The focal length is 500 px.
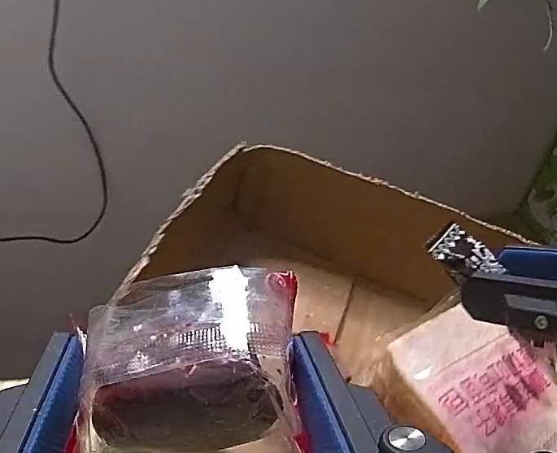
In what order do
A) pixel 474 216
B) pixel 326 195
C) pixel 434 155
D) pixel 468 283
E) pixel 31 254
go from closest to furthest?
pixel 468 283, pixel 326 195, pixel 31 254, pixel 434 155, pixel 474 216

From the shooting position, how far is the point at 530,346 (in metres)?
0.231

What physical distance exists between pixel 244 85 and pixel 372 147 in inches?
7.98

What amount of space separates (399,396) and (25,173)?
40.4cm

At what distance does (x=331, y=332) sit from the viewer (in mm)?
260

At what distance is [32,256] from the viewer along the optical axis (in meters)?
0.516

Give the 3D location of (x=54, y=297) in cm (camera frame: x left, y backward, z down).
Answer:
(27.4, -56.9, 9.0)

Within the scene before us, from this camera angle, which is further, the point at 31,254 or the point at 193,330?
the point at 31,254

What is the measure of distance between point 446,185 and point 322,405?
0.691 m

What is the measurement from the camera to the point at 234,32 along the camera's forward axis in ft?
1.460

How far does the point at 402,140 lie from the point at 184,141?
0.940 feet

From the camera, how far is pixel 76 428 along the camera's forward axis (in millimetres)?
96

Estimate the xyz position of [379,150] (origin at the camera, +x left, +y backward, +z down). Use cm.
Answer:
(-13.0, -62.5, -9.5)

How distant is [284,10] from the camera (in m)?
0.451

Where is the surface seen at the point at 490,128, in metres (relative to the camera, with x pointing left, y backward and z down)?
(-0.319, -0.685, -0.140)

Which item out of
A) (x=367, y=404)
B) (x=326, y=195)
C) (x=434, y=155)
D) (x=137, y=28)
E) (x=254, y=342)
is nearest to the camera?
(x=367, y=404)

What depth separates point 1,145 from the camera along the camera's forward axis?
41.6cm

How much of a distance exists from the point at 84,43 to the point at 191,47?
10.0cm

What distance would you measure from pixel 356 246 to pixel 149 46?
26.9cm

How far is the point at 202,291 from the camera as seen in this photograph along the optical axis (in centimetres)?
12.2

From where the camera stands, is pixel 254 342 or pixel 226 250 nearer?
pixel 254 342

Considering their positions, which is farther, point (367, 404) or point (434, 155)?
point (434, 155)

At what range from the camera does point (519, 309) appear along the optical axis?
15.1 cm
